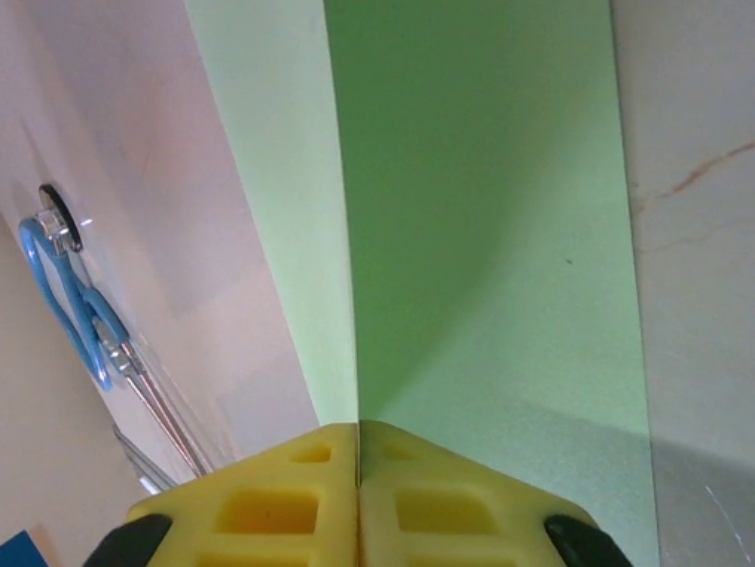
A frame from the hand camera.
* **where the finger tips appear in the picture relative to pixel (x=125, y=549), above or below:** above
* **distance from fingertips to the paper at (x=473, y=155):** 5.0cm
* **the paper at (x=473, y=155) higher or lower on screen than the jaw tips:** higher
